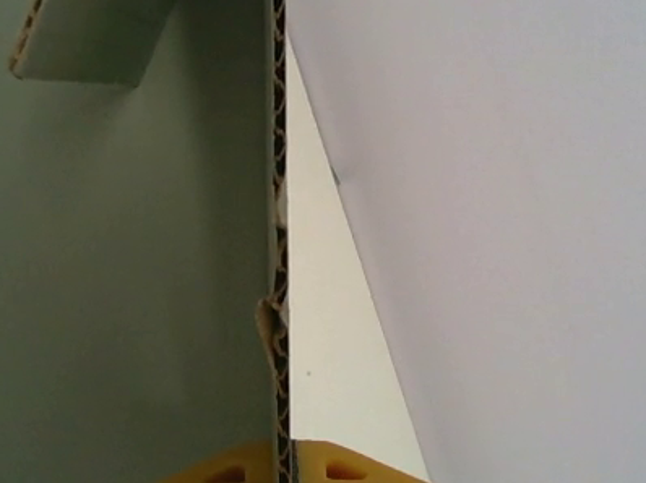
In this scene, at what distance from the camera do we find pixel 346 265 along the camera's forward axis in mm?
434

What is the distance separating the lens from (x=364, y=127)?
0.454 meters

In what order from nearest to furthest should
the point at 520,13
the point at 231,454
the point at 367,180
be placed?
the point at 231,454, the point at 520,13, the point at 367,180

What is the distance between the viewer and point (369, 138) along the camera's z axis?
0.455 metres

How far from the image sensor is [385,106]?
445mm

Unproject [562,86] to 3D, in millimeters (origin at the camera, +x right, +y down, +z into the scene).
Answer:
(150, -97, 404)

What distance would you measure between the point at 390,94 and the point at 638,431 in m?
0.292

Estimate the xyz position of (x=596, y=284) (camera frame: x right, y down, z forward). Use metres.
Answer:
(0.182, 0.029, 0.432)

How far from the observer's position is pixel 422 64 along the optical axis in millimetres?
429

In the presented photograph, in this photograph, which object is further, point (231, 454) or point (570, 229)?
point (570, 229)

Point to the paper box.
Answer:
(10,337)

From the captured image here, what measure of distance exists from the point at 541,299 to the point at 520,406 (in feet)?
0.285

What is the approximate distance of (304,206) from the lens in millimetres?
398

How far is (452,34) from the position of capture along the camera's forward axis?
417 mm

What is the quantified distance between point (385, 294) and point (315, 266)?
10.8 centimetres

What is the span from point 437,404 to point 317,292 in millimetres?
176

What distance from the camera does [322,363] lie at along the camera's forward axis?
0.368m

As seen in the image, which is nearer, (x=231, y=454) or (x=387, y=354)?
(x=231, y=454)
